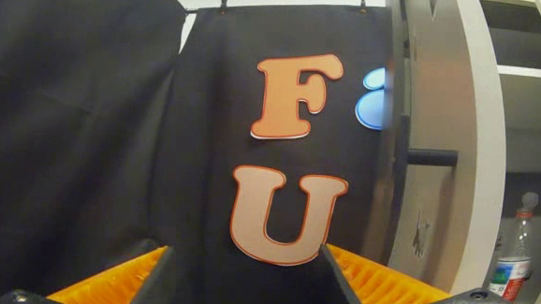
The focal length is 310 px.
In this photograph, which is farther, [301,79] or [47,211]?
[301,79]

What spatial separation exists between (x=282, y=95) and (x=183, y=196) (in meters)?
0.454

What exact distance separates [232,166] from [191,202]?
0.177 metres

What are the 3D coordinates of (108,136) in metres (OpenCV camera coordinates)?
(-0.397, -0.032, 0.660)

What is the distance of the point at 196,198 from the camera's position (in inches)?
34.38

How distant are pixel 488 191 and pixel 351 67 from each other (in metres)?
0.827

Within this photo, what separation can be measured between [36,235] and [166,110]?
586 mm

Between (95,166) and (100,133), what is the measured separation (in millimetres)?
94

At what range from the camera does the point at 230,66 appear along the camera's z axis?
0.961 m

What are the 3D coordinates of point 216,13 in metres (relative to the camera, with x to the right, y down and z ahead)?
(-0.211, -0.621, 1.057)

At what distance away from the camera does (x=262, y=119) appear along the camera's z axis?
2.913 feet

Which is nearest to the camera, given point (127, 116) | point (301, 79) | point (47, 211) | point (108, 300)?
point (108, 300)

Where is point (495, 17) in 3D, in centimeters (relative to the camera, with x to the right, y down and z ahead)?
(42.4, -24.9, 37.9)

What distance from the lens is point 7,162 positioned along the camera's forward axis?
0.403 m

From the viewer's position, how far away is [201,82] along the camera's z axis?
0.946m

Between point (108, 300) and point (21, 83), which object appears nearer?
point (108, 300)

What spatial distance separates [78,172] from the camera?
573 mm

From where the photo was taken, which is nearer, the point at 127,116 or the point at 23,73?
the point at 23,73

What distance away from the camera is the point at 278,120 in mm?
876

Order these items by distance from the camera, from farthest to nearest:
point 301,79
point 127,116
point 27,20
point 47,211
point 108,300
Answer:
1. point 301,79
2. point 127,116
3. point 47,211
4. point 27,20
5. point 108,300

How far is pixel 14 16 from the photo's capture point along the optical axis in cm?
34.4

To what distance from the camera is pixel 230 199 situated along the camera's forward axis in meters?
0.866

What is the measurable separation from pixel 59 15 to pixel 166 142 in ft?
1.714
